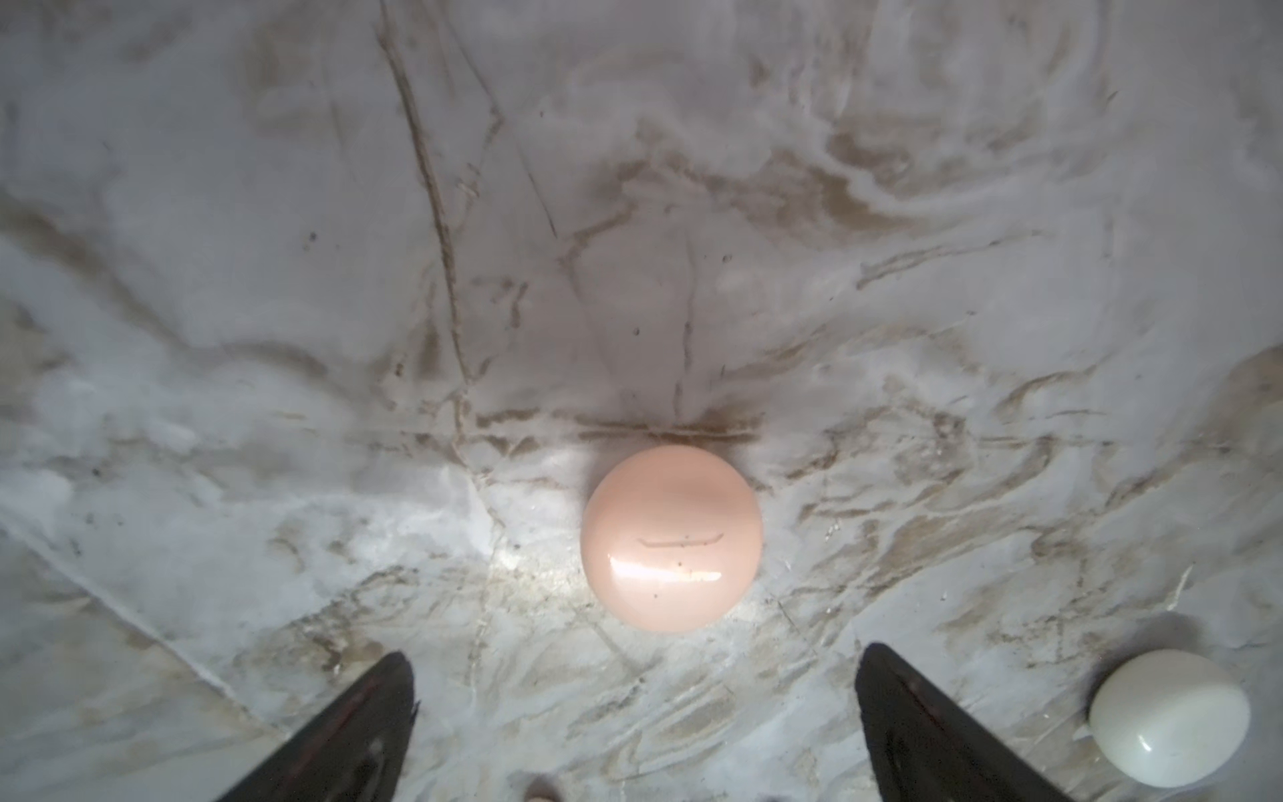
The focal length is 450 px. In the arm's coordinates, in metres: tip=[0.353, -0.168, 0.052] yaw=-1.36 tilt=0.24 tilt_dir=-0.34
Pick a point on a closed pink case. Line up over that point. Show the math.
Closed pink case: at (672, 539)
Spot straight below the gripper: (617, 608)
Gap right in the picture: about 0.014 m
Gap up in the picture: about 0.018 m
Picture right, in the arm's axes = (cos(yaw), sin(yaw)) = (cos(-1.36), sin(-1.36)) = (0.209, -0.978)
Picture up, in the arm's axes = (-sin(yaw), cos(yaw)) = (0.978, 0.209)
Move = gap right * picture right + gap up * picture up = 0.014 * (0.209, -0.978) + 0.018 * (0.978, 0.209) = (0.021, -0.010) m
New position = tip + move = (0.353, -0.168) + (0.021, -0.010) = (0.374, -0.178) m
Length of the move = sqrt(0.021^2 + (-0.010)^2) = 0.023 m
Lined up to begin with (within 0.02 m)? 0.023 >= 0.02, so no
